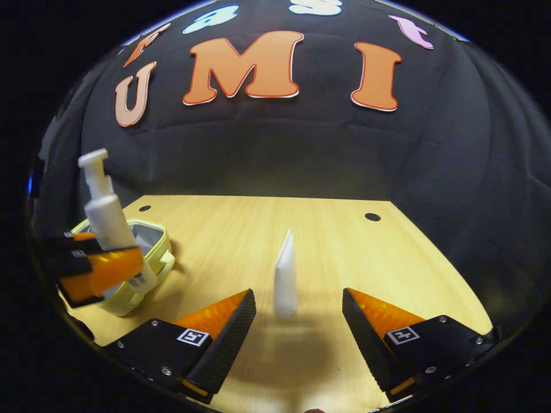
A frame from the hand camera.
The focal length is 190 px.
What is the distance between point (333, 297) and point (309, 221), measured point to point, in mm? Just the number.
273
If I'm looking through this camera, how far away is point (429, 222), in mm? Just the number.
548
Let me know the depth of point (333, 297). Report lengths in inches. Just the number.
10.8
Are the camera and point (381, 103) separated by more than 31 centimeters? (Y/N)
Y.
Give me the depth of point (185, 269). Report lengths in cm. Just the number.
34.4
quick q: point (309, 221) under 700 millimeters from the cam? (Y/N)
Y.
